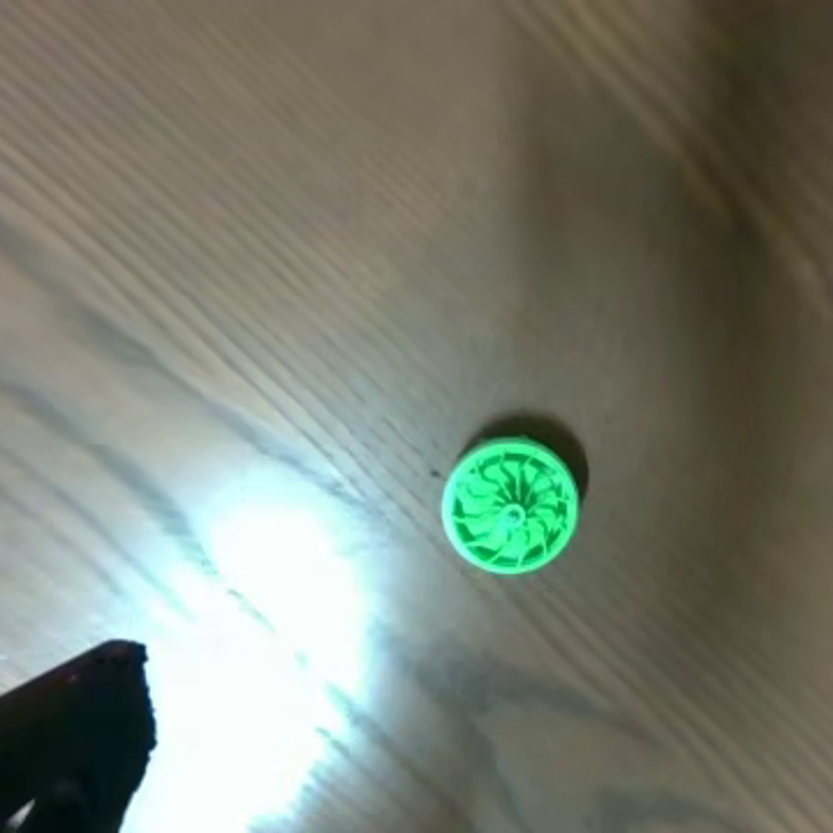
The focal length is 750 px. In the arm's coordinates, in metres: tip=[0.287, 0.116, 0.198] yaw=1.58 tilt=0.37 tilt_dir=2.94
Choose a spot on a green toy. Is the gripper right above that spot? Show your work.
Green toy: at (510, 500)
Going straight down, the gripper lands at: (459, 461)
Offset right in the image: about 0.019 m
Offset up in the image: about -0.015 m
Image right, in the arm's axes = (cos(yaw), sin(yaw)) = (cos(1.58), sin(1.58)) = (-0.009, 1.000)
Image up, in the arm's axes = (-sin(yaw), cos(yaw)) = (-1.000, -0.009)
Move = offset right * image right + offset up * image up = 0.019 * (-0.009, 1.000) + (-0.015) * (-1.000, -0.009) = (0.015, 0.019) m
New position = tip + move = (0.287, 0.116) + (0.015, 0.019) = (0.302, 0.135) m
Distance to move = sqrt(0.015^2 + 0.019^2) = 0.024 m
Lined up (within 0.02 m)? 0.024 >= 0.02, so no
